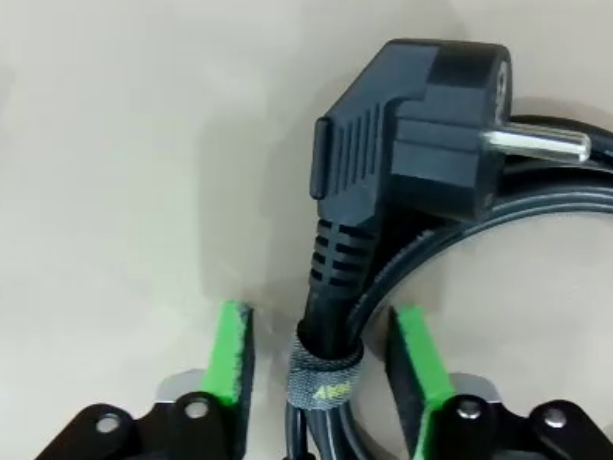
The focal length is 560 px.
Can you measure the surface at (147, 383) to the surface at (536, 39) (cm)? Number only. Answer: 14.9
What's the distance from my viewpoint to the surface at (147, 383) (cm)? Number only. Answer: 16.9
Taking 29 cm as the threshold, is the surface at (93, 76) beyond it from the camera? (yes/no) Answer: No
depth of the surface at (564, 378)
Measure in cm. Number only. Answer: 15.5
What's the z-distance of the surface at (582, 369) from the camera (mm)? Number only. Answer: 154
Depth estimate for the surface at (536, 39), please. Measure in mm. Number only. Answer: 119
